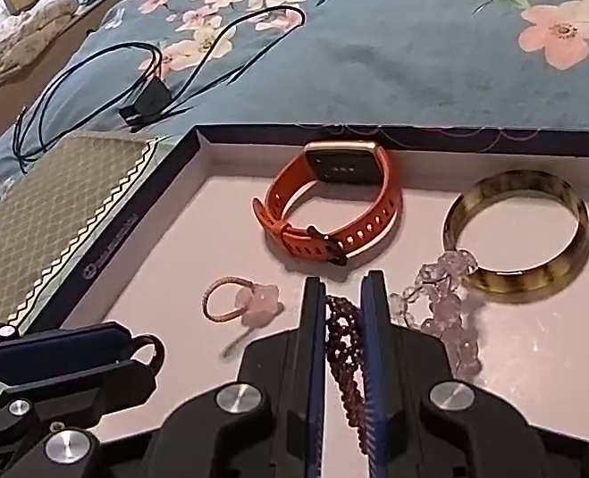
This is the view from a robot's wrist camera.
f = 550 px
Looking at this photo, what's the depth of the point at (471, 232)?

Maybe 230 mm.

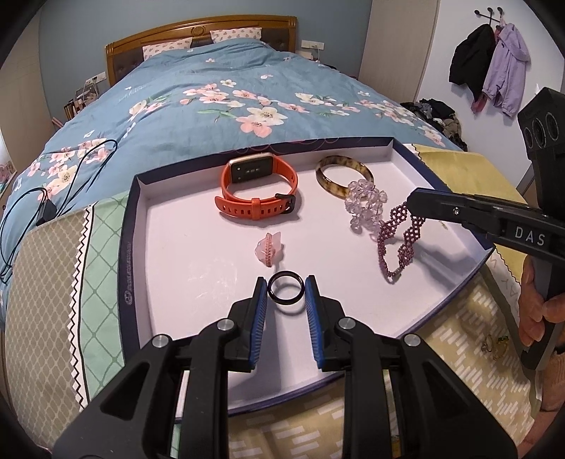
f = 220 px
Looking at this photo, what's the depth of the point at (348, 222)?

Maybe 180 mm.

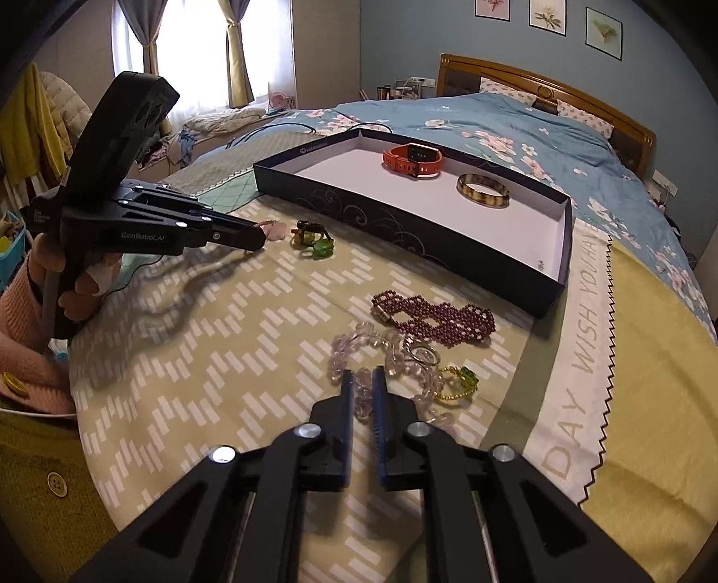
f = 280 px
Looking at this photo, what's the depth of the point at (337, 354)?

Maybe 142 mm.

